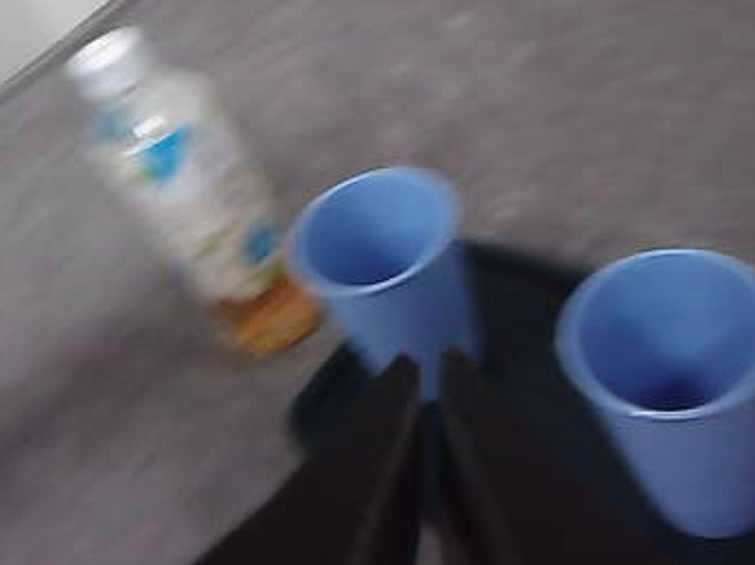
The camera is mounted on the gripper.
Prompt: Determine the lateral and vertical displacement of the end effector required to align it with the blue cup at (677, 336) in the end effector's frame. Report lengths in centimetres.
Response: The gripper should go 11.0 cm right and 16.0 cm down.

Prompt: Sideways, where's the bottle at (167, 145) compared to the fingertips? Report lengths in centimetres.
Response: For the bottle at (167, 145): 12.3 cm left.

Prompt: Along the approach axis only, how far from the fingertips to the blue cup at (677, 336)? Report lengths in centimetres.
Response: The blue cup at (677, 336): 26.7 cm.

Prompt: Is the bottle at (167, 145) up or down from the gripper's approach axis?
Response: In the end effector's frame, the vertical direction toward the bottle at (167, 145) is down.

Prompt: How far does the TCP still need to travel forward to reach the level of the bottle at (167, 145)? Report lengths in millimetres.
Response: That'd be 338 mm.

